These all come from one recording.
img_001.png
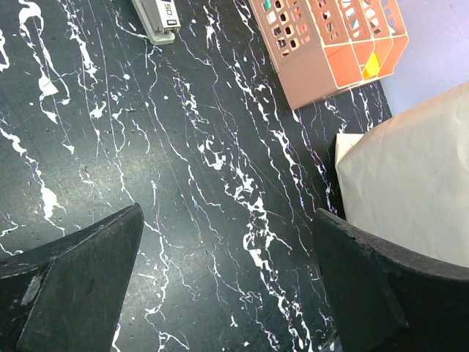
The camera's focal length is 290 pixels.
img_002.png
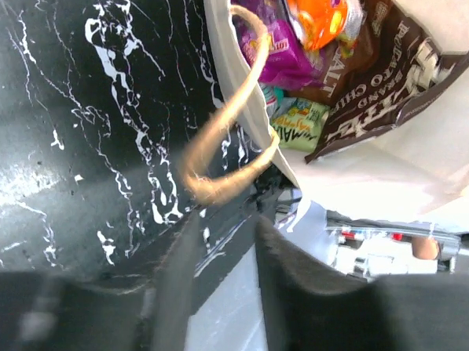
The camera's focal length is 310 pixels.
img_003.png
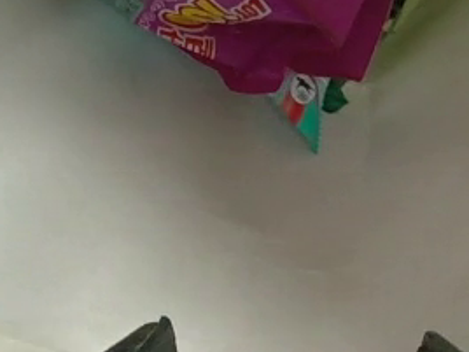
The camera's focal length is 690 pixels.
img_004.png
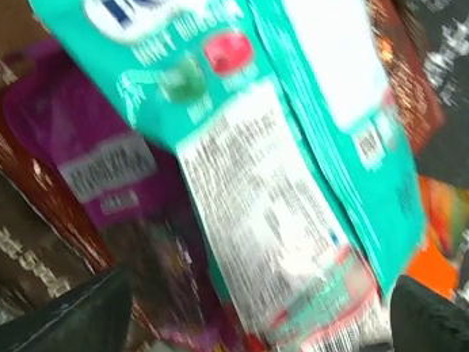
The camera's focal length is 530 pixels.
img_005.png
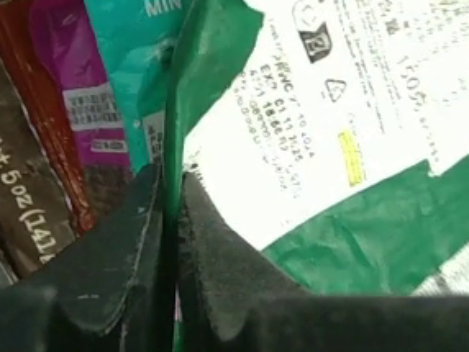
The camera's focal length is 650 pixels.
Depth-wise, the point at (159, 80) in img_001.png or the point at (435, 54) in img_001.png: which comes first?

the point at (159, 80) in img_001.png

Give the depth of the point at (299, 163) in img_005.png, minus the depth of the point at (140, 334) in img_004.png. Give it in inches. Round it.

-3in

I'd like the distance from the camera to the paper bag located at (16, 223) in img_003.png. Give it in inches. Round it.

about 10in

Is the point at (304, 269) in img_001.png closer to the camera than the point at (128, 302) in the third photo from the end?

no

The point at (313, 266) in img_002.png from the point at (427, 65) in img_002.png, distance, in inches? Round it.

about 13in

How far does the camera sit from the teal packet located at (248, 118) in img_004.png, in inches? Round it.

about 6in

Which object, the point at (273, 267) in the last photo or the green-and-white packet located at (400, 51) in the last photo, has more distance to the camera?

the green-and-white packet located at (400, 51) in the last photo

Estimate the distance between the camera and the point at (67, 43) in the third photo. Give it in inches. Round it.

about 10in

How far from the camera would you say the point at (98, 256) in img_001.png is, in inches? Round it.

about 4in

